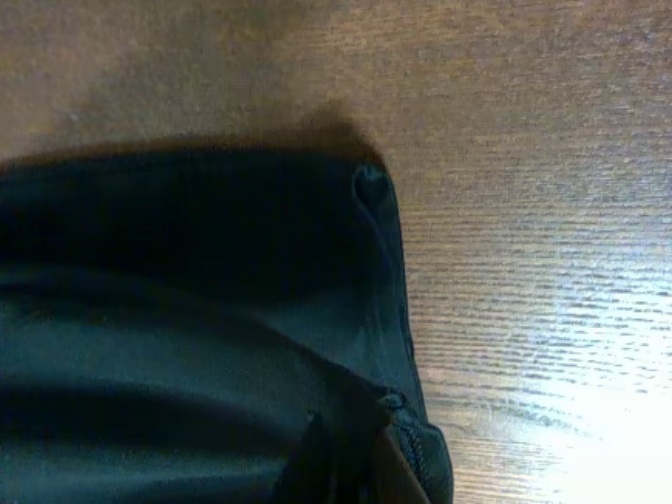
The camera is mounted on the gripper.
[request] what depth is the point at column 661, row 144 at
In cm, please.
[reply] 13.6 cm or so.
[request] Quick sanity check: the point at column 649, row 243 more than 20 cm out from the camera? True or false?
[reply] False
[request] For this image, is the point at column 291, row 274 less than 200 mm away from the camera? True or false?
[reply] True
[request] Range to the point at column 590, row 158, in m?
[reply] It's 0.141 m away.
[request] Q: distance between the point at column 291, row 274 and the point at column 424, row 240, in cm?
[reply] It comes to 4.6 cm.
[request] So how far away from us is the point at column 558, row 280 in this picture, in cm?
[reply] 15.6 cm.
